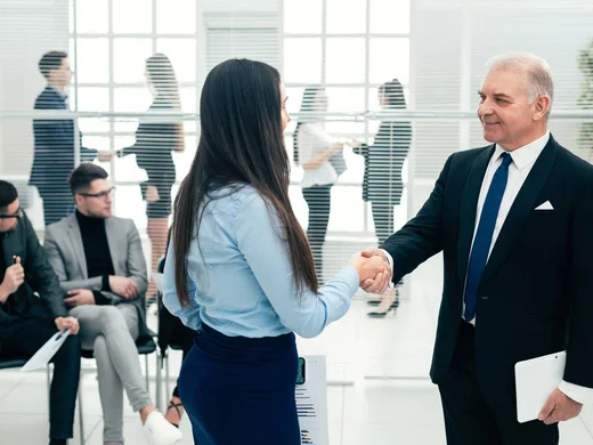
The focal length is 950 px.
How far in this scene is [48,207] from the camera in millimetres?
5172

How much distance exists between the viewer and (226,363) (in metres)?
2.28

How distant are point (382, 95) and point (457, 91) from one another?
0.39 meters

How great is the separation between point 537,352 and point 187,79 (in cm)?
304

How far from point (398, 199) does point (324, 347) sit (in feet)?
2.97

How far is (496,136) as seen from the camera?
8.23ft

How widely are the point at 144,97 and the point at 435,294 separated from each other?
1.90 meters

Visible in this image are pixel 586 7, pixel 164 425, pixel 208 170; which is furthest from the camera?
pixel 586 7

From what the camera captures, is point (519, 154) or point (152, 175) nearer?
point (519, 154)

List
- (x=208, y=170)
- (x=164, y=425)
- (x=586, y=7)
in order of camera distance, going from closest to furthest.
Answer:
(x=208, y=170) → (x=164, y=425) → (x=586, y=7)

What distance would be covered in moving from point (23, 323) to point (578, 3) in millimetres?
3196

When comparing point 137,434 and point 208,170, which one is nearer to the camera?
point 208,170

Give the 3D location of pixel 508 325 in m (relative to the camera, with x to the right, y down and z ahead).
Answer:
(0.55, 0.27, 2.49)

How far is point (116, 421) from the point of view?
4127mm

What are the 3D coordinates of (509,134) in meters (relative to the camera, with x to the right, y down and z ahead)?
(0.56, -0.23, 2.51)

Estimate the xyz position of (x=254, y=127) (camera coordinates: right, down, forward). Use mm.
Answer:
(-96, -220, 2192)

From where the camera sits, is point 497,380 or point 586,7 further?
point 586,7

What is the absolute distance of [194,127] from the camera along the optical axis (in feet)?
16.6

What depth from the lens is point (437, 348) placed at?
8.69ft

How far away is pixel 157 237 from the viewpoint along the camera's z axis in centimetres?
518

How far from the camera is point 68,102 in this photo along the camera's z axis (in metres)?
5.07

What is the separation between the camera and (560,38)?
4928mm

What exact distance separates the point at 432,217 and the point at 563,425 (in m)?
2.17
